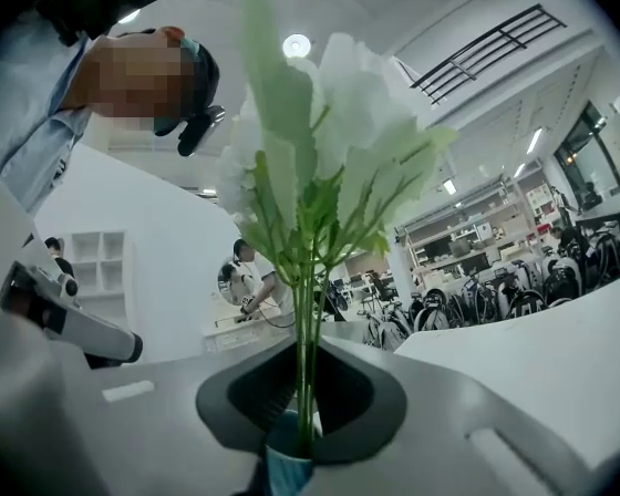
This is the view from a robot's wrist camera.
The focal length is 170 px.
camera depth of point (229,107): 3.6 m
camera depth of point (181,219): 1.7 m
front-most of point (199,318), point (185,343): point (185,343)
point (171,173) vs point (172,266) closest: point (172,266)
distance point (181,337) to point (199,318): 0.3 m
